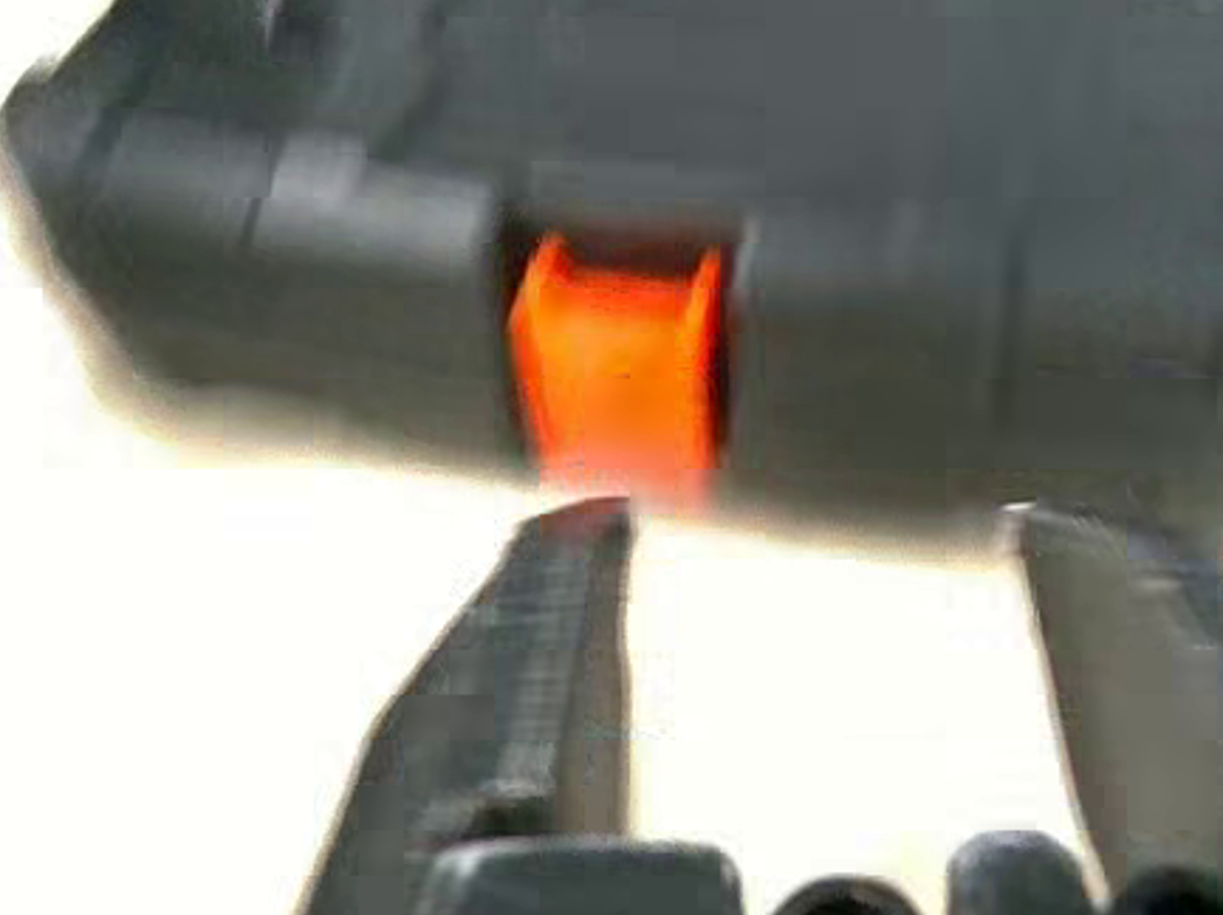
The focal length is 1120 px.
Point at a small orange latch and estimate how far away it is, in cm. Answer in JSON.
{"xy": [611, 345], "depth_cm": 15.2}
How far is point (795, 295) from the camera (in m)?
0.143
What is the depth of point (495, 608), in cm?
7.9
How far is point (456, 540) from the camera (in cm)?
17.9
